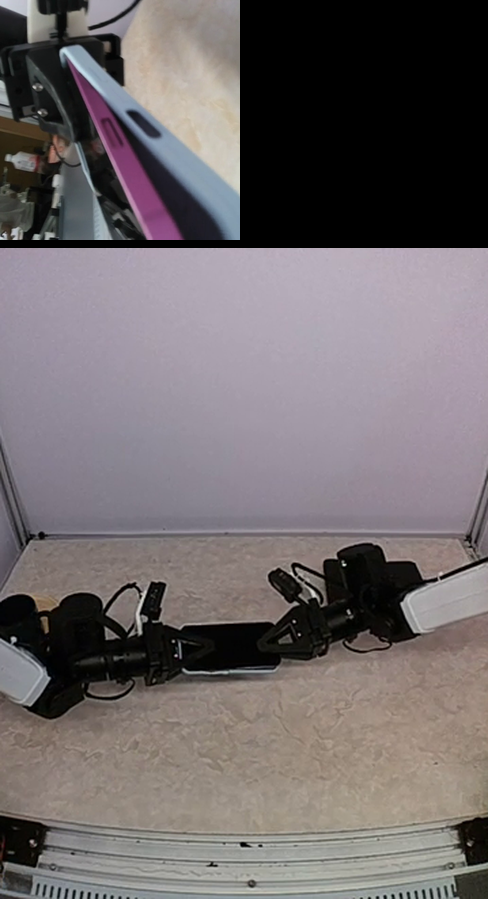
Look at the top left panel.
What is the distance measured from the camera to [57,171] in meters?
1.037

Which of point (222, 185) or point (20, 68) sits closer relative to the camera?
point (222, 185)

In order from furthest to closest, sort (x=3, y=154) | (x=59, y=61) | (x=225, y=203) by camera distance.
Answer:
(x=3, y=154) > (x=59, y=61) > (x=225, y=203)

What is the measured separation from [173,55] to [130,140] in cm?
30.4

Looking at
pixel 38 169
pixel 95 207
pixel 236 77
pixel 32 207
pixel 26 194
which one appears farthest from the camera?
pixel 26 194

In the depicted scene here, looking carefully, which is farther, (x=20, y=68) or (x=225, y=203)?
(x=20, y=68)

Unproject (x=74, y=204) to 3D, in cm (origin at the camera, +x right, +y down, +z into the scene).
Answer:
(-12.3, 22.9, 66.9)

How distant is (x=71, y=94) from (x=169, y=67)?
24.6 centimetres

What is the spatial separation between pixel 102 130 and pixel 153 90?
323 millimetres

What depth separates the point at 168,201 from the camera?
0.214ft

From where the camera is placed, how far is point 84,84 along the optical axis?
110 mm

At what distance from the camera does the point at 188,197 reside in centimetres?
6.1

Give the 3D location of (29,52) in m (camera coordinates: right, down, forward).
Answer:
(-0.064, -0.047, 0.171)

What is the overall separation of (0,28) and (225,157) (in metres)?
0.246

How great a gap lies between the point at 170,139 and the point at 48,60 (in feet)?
0.386

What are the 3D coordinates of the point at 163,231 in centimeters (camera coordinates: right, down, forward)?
(1.0, 2.5, 5.5)

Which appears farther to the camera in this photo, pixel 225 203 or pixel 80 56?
pixel 80 56

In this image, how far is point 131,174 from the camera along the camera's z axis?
0.068 meters

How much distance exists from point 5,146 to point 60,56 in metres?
5.756

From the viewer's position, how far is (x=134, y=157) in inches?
2.88

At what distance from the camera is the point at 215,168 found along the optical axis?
0.225 metres

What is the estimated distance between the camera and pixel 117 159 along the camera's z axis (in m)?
0.073

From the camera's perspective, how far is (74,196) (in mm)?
698
